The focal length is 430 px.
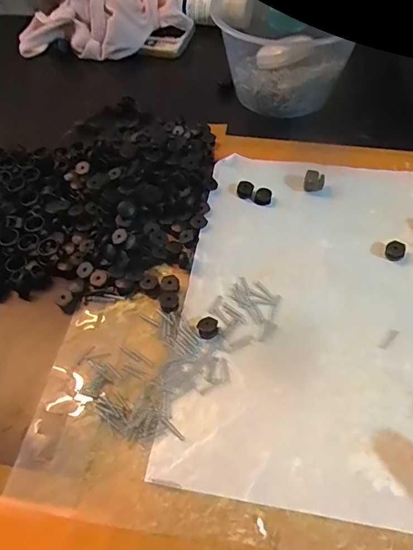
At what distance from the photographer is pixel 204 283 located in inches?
12.38

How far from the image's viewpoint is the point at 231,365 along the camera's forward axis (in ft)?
0.92

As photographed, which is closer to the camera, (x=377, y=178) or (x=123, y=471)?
(x=123, y=471)

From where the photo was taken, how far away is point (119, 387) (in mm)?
275

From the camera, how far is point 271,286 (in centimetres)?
31.0

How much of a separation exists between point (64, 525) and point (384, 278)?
0.25m

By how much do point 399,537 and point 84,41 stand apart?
1.794 feet

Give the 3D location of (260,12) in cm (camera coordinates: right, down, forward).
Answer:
(6.5, -31.8, 50.9)

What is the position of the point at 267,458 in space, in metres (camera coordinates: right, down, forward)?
(0.034, 0.103, 0.247)

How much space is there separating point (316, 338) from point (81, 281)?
0.564ft

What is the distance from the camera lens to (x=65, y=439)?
0.26m

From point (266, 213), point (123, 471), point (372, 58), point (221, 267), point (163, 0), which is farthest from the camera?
point (163, 0)

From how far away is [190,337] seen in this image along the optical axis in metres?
0.29

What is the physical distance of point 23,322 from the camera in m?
0.31

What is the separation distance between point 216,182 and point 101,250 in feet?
0.37

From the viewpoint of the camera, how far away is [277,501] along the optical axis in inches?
9.22

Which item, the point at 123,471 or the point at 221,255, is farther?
the point at 221,255

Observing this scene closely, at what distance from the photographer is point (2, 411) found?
26.8 centimetres

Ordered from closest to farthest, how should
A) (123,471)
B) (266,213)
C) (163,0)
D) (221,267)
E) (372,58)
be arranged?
(123,471)
(221,267)
(266,213)
(372,58)
(163,0)

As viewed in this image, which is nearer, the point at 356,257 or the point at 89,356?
the point at 89,356

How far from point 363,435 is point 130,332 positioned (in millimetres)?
158

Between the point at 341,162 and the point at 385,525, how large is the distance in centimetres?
28.2

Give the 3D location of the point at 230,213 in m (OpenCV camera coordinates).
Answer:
(0.019, -0.050, 0.350)
